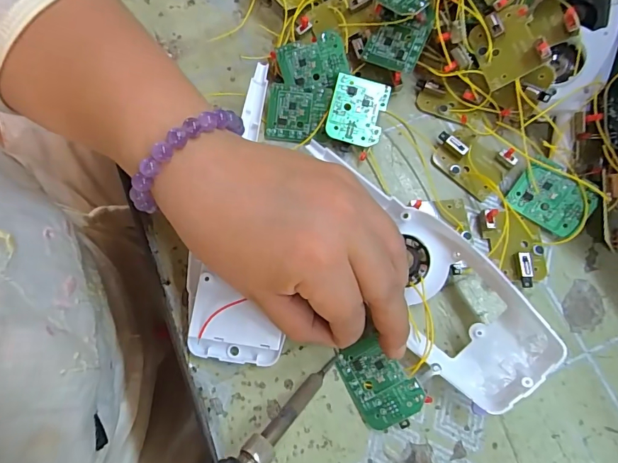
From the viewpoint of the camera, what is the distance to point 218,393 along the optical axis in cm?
21.2

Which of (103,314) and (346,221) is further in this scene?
(103,314)

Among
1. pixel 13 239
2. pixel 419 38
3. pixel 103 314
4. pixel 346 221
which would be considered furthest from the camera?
pixel 103 314

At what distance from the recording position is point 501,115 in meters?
0.252

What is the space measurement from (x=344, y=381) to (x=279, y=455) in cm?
4.8

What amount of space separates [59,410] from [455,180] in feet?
0.887

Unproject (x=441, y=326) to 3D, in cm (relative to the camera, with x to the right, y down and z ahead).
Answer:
(7.3, 5.2, 22.4)

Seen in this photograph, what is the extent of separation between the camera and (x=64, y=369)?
0.750 ft

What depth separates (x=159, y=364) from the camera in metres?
0.377

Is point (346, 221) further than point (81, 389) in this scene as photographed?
No

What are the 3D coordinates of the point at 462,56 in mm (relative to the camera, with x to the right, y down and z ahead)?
(91, -104, 241)

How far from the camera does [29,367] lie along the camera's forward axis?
0.712 ft

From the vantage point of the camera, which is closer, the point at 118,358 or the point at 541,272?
the point at 541,272

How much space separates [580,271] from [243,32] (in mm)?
260

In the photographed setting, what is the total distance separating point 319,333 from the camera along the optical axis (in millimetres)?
197

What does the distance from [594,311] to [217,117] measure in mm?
228

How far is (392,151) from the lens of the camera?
0.256 metres

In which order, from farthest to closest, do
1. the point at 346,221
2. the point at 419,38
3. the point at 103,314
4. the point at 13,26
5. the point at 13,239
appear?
the point at 103,314 > the point at 419,38 > the point at 13,239 > the point at 13,26 > the point at 346,221

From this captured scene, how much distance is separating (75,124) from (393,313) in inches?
6.74

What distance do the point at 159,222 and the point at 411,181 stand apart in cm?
15.4

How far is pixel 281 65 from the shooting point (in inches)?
10.15

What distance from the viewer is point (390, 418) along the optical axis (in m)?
0.202

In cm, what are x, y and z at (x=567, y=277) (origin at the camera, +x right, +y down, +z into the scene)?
(14.8, 2.7, 23.2)
